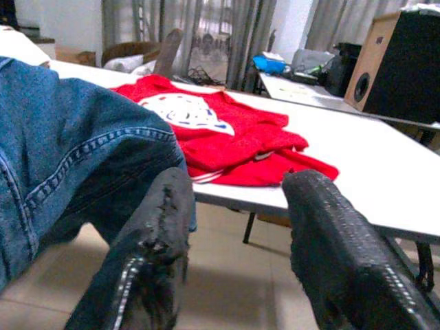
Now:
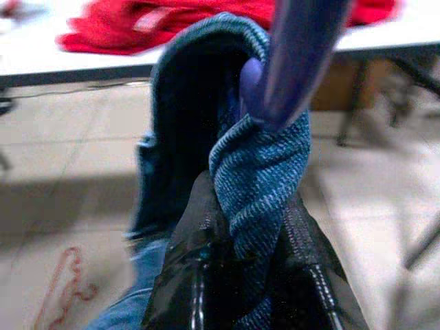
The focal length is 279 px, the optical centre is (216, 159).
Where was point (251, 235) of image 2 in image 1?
moved
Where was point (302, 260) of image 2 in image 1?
on the gripper
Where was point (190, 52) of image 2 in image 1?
moved
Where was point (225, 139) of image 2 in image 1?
moved
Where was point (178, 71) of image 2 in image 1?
moved
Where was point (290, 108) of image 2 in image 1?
moved
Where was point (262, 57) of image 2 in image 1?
moved
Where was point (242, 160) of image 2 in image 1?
moved
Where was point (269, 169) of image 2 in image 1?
moved
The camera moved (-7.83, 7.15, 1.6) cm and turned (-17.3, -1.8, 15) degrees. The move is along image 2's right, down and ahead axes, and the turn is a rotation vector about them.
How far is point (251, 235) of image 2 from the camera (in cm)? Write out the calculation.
Match in image 1: it moved, so can't triangulate
Depth by eye ≈ 5.8 cm
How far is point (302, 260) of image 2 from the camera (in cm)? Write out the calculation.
Match in image 1: it moves with the camera, so can't triangulate
Depth by eye ≈ 5.3 cm
